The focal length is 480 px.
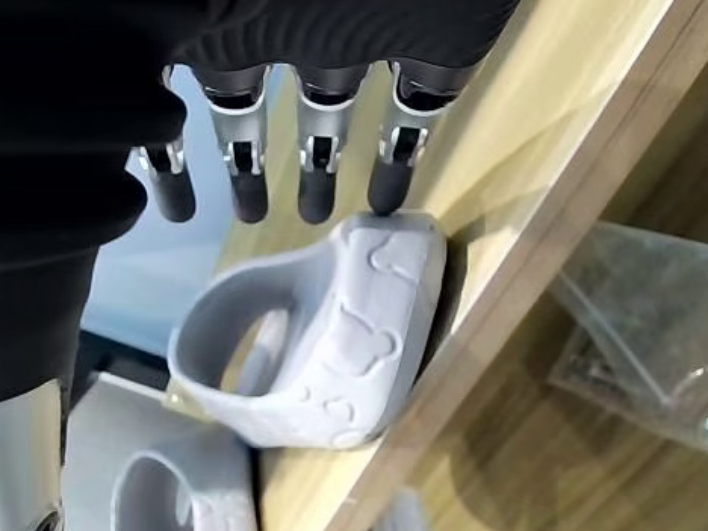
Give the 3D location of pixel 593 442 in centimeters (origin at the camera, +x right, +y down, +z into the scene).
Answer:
(16.1, 12.1, 34.0)

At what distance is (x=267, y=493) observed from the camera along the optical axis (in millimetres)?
213

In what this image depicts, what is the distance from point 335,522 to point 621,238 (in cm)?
28.7

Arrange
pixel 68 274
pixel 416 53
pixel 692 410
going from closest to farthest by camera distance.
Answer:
1. pixel 68 274
2. pixel 416 53
3. pixel 692 410

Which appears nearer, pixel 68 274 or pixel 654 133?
pixel 68 274

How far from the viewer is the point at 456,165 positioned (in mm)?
191

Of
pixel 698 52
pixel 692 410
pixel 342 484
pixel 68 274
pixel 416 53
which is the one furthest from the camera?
pixel 692 410

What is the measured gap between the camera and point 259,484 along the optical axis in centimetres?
22.5

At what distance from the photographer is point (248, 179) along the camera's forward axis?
0.483ft

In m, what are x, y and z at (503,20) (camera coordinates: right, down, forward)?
(0.023, -0.038, 0.081)

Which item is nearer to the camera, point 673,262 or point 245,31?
point 245,31

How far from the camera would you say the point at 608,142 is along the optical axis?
126 mm

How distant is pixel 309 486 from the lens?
17.7cm

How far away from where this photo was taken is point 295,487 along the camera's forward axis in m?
0.19

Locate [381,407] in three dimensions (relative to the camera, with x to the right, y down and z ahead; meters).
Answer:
(0.008, 0.041, 0.137)

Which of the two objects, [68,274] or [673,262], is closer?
[68,274]

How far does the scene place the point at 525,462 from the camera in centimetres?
39.8

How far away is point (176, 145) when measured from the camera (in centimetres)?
13.2

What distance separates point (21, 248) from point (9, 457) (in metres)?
0.04

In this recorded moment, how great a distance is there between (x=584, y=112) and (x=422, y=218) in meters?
0.05

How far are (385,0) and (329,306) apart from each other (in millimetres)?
85

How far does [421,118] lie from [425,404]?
81mm

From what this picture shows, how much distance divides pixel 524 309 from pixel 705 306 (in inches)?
8.06
